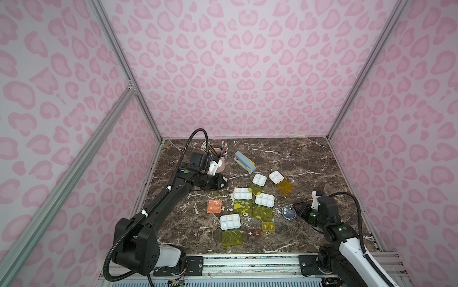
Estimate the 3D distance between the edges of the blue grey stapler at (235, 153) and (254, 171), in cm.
15.5
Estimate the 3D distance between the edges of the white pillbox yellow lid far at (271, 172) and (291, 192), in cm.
15.3
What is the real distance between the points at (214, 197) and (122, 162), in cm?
49.7
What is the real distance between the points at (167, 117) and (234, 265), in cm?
91.4
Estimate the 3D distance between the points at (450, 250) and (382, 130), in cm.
49.8
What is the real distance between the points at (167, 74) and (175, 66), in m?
0.066
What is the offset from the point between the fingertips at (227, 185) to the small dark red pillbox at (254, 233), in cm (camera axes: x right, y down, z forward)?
12.6, 23.0, 3.3
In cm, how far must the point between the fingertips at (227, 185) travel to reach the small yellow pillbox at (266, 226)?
27.0
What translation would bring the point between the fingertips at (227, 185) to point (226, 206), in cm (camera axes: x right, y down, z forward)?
-0.8, 12.9, 11.0
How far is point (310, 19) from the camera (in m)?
0.769
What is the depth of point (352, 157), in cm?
105.5
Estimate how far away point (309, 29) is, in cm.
78.6
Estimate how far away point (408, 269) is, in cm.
72.7
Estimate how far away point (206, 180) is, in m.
0.698
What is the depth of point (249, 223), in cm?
86.7
